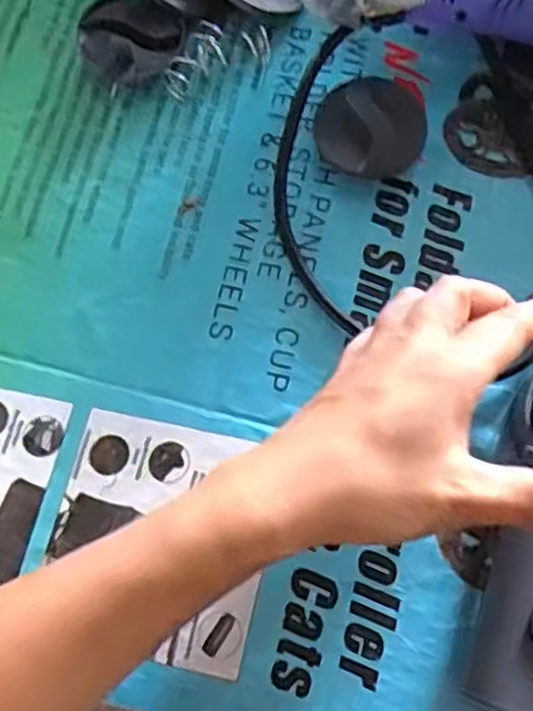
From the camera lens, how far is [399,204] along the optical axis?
37.6cm

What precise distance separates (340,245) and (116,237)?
11.6 centimetres

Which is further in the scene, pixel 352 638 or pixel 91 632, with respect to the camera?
pixel 352 638

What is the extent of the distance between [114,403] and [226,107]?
6.81 inches

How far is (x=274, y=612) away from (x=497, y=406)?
14.1cm

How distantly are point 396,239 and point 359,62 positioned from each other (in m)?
0.110

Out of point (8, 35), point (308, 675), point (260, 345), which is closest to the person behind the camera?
point (308, 675)

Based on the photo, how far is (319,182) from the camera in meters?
0.384

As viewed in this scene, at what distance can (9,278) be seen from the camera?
1.265 ft

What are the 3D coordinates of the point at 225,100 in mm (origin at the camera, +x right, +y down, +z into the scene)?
(-22, -139, 403)

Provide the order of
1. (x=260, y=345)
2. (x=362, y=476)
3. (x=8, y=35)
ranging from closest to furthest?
1. (x=362, y=476)
2. (x=260, y=345)
3. (x=8, y=35)

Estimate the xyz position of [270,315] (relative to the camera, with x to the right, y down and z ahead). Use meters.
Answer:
(0.002, -0.020, 0.362)

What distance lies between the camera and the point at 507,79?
38.3 centimetres

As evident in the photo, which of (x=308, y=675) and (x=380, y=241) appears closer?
(x=308, y=675)

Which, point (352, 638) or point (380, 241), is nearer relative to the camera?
point (352, 638)

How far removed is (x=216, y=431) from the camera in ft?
1.147

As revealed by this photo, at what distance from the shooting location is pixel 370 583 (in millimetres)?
319

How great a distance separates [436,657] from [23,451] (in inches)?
8.41

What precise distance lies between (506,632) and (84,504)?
19.5cm

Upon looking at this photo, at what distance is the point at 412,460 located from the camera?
25.1cm

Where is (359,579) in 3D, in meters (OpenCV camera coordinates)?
(0.042, 0.101, 0.320)

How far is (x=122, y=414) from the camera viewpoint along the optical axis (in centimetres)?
35.1

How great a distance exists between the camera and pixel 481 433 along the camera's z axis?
1.111ft
